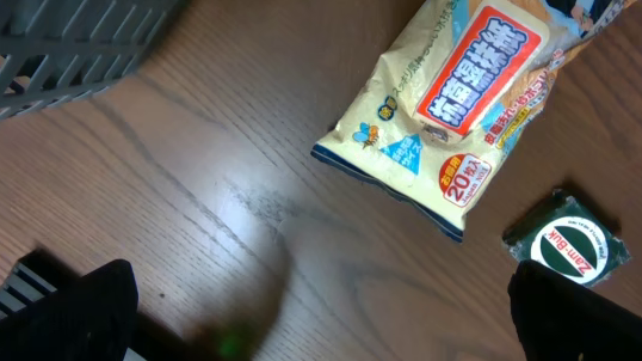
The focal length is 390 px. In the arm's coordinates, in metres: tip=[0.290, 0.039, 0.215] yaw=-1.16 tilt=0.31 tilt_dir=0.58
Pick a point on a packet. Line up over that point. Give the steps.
Packet: at (424, 138)
Spot straight below the gripper: (331, 153)
Offset right in the picture: about 0.067 m
Offset up in the picture: about 0.012 m
Picture right, in the arm's axes = (cos(yaw), sin(yaw)) = (cos(-1.16), sin(-1.16)) = (0.399, -0.917)
Picture up, in the arm's axes = (-sin(yaw), cos(yaw)) = (0.917, 0.399)
Move = offset right * picture right + offset up * picture up = 0.067 * (0.399, -0.917) + 0.012 * (0.917, 0.399) = (0.038, -0.057) m
Goal = tip + move = (0.290, 0.039) + (0.038, -0.057) = (0.328, -0.018) m
Length of the move = sqrt(0.038^2 + (-0.057)^2) = 0.069 m
Already lined up (within 0.02 m)? 0.069 >= 0.02, so no
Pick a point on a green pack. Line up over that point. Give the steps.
Green pack: at (559, 237)
Spot straight below the gripper: (331, 153)
Offset right in the picture: about 0.174 m
Offset up in the picture: about -0.063 m
Picture right, in the arm's axes = (cos(yaw), sin(yaw)) = (cos(-1.16), sin(-1.16)) = (0.399, -0.917)
Picture up, in the arm's axes = (-sin(yaw), cos(yaw)) = (0.917, 0.399)
Move = offset right * picture right + offset up * picture up = 0.174 * (0.399, -0.917) + (-0.063) * (0.917, 0.399) = (0.012, -0.185) m
Goal = tip + move = (0.290, 0.039) + (0.012, -0.185) = (0.302, -0.146) m
Length of the move = sqrt(0.012^2 + (-0.185)^2) = 0.185 m
Already lined up (within 0.02 m)? 0.185 >= 0.02, so no
